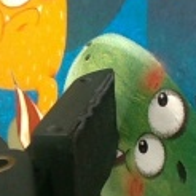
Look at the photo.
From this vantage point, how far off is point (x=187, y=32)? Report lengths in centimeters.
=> 8.9 centimeters
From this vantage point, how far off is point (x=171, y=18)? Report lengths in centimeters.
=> 9.3 centimeters
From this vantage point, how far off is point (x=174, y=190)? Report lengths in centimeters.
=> 9.0 centimeters
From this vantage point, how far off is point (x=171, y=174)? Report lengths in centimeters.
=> 9.0 centimeters
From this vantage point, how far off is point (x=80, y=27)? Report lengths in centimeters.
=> 13.4 centimeters
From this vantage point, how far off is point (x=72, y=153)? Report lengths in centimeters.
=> 7.0 centimeters
